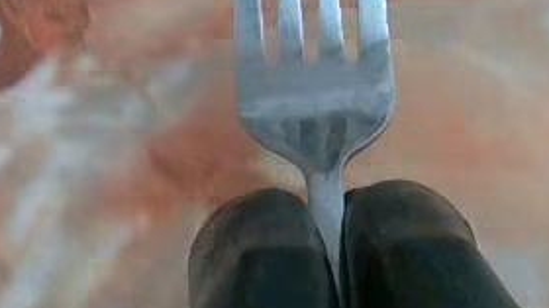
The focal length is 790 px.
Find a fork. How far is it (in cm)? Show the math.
Position in the image: (316, 110)
Opposite edges: (236, 66), (390, 58)
Size in the image = √((390 - 236)² + (66 - 58)²) = 154 px
True size ≈ 2.5 cm
Depth = focal length · true size / size in the image = 790 · 2.5 / 154 = 12.8 cm
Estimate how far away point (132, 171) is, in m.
0.150
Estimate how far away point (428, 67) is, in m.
0.159
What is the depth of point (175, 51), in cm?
16.9
